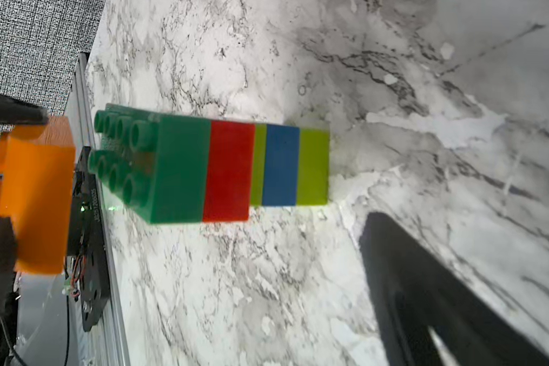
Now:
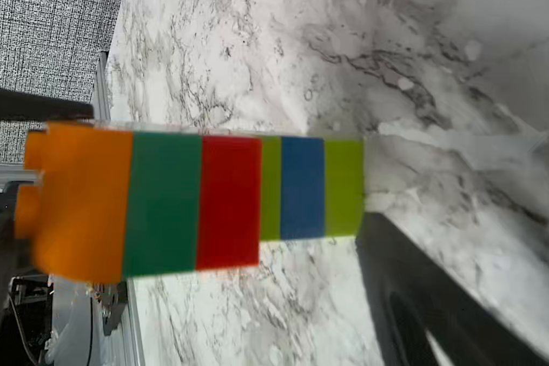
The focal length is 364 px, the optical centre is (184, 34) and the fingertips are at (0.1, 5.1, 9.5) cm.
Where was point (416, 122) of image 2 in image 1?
[399, 111]
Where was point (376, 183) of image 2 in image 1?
[363, 163]
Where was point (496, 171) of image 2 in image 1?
[464, 147]
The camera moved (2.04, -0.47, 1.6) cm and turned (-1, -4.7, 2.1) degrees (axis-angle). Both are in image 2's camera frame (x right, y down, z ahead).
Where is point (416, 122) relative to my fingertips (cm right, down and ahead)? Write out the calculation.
Match in image 1: (399, 111)
Lens distortion: small
Without the rotation = (399, 111) rotated by (1, 4.7, -2.1) degrees = (443, 100)
Shift in x = 443 - 416 = 27 px
Pixels from centre = 443 - 184 = 259 px
Depth = (focal length * move right - pixels from centre * move ahead) / shift = (364 * 2.04 - 259 * 1.6) / 27 = (742.56 - 414.4) / 27 = 328.16 / 27 = 12.2 cm
Right of the camera ~ 7.8 cm
Down from the camera ~ 2.8 cm
Offset = (right, down, depth) - fingertips = (7.8, 2.8, 12.2) - (0.1, 5.1, 9.5) = (7.7, -2.3, 2.7) cm
Between the fingers? no
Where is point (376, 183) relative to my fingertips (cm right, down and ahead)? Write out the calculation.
Match in image 1: (363, 163)
Lens distortion: small
Without the rotation = (363, 163) rotated by (1, 4.7, -2.1) degrees = (405, 154)
Shift in x = 405 - 376 = 29 px
Pixels from centre = 405 - 184 = 221 px
Depth = (focal length * move right - pixels from centre * move ahead) / shift = (364 * 2.04 - 221 * 1.6) / 29 = (742.56 - 353.6) / 29 = 388.96 / 29 = 13.4 cm
Right of the camera ~ 7.1 cm
Down from the camera ~ 5.1 cm
Offset = (right, down, depth) - fingertips = (7.1, 5.1, 13.4) - (0.1, 5.1, 9.5) = (7.0, 0.0, 3.9) cm
Between the fingers? no
